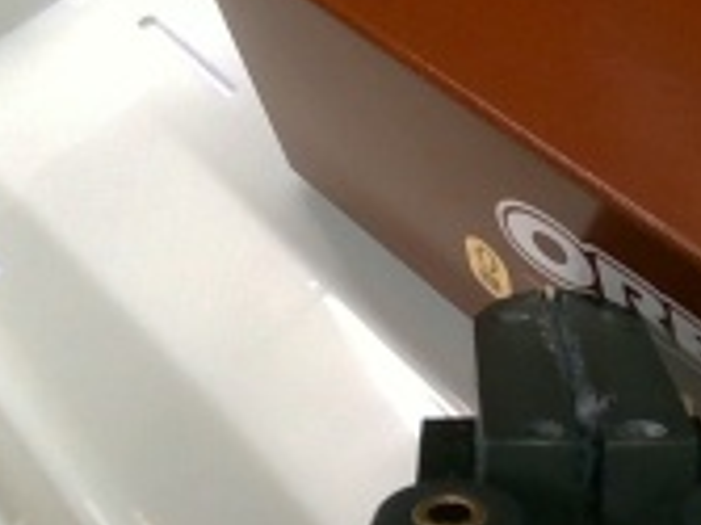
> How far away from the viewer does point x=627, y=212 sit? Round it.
0.08 meters
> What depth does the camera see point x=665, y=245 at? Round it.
0.07 meters
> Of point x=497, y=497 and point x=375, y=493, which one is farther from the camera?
point x=375, y=493
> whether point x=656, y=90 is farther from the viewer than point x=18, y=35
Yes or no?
no
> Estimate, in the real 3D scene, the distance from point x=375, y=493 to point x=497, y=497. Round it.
0.07 meters
